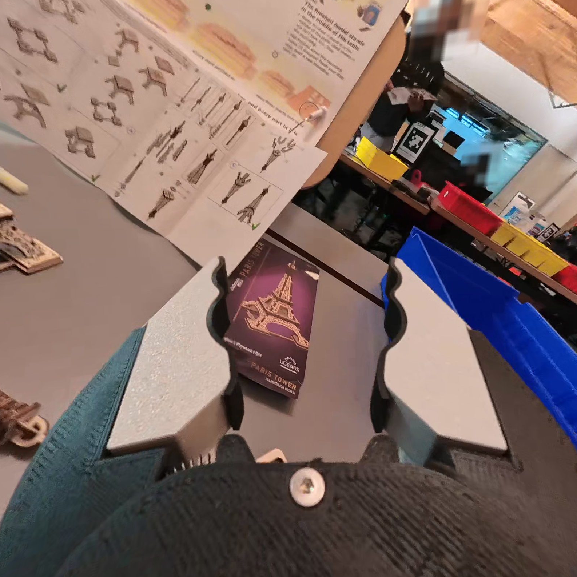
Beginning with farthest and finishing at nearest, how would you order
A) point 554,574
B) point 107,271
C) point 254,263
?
1. point 254,263
2. point 107,271
3. point 554,574

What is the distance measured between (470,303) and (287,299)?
13.86 inches

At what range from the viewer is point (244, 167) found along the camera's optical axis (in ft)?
0.997

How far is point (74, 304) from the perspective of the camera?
0.209m

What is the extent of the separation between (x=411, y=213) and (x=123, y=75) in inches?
62.62

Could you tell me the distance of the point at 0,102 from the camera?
0.303 metres

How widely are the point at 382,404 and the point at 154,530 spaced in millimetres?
51

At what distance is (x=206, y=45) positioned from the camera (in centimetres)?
32.3

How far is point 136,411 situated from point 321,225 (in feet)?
1.683

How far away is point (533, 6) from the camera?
3907 millimetres

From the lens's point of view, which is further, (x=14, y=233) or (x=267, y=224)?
(x=267, y=224)

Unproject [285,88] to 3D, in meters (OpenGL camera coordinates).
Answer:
(-0.002, 0.226, -0.325)

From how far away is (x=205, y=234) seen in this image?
0.972ft

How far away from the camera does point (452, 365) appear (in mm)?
74

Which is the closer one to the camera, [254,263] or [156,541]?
[156,541]

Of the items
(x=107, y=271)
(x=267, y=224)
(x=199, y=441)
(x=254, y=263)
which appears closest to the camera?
(x=199, y=441)

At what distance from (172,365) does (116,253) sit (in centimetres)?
22.2

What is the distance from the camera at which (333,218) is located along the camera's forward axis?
2322 millimetres

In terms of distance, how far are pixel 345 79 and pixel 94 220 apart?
30.0 centimetres

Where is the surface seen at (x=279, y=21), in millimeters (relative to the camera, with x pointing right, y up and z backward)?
(-9, 296, -318)

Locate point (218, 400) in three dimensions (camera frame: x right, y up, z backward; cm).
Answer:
(-1.6, -2.6, -7.0)

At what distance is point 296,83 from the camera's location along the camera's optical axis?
1.064 ft

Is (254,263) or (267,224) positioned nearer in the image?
(267,224)
